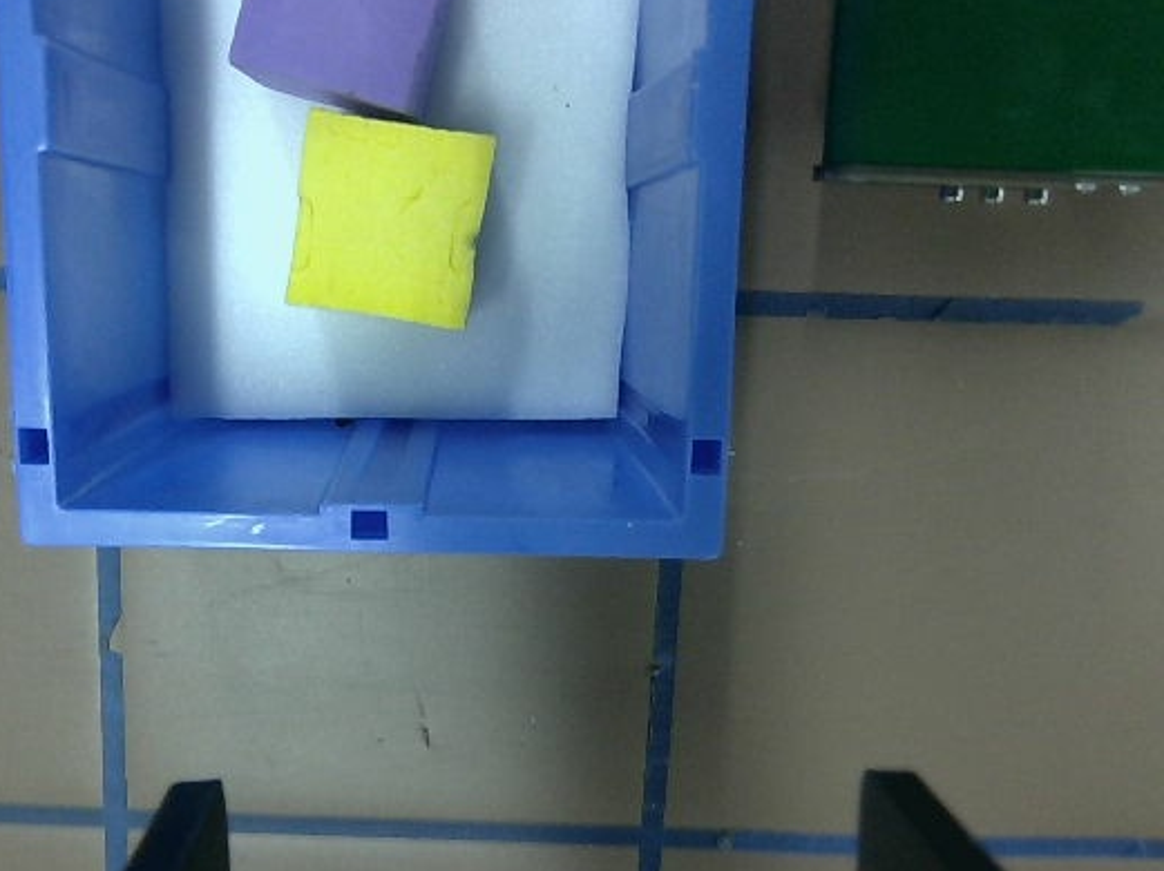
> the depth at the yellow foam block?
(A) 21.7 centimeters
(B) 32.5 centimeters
(B) 32.5 centimeters
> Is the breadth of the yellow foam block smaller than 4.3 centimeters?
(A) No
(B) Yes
(A) No
